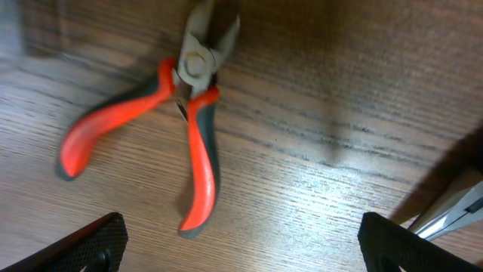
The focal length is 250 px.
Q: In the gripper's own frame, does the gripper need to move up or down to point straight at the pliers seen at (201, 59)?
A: up
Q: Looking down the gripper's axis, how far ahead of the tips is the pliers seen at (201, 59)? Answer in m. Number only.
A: 0.021
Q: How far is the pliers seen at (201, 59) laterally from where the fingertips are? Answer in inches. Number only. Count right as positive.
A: -0.5
